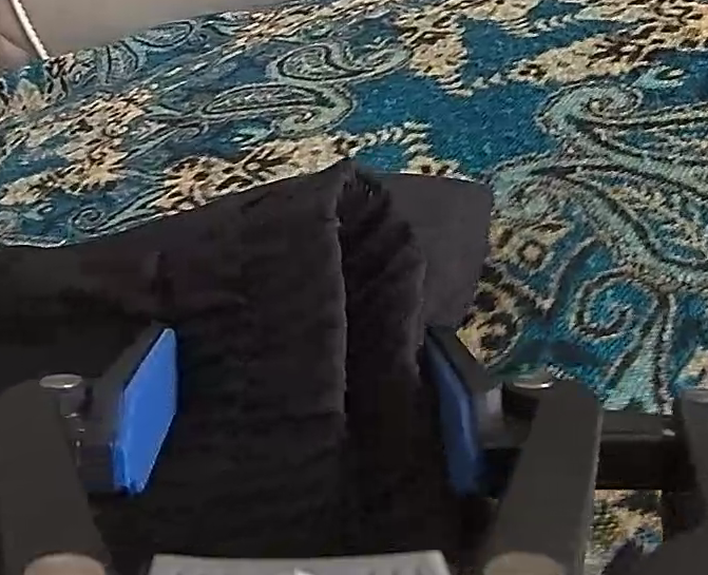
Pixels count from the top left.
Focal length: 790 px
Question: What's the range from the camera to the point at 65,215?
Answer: Roughly 295 millimeters.

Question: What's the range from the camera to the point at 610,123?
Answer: Roughly 215 millimeters.

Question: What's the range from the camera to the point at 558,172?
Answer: Roughly 209 millimeters.

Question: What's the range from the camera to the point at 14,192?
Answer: Roughly 336 millimeters.

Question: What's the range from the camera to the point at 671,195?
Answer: Roughly 186 millimeters.

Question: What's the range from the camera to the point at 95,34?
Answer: Roughly 487 millimeters.

